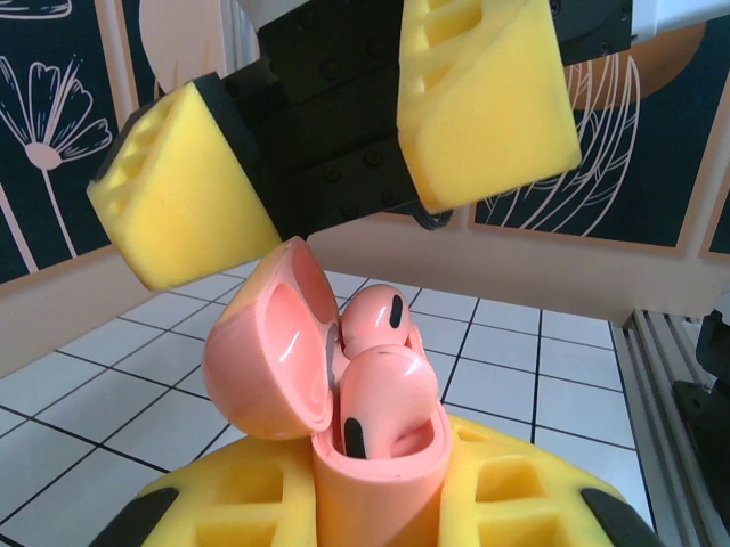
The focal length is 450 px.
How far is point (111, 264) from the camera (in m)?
0.658
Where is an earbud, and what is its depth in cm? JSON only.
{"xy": [389, 384], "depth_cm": 6.6}
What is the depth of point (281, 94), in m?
0.155
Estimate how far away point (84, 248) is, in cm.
61.5
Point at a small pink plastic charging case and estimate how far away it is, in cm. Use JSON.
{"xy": [267, 376], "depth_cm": 5.9}
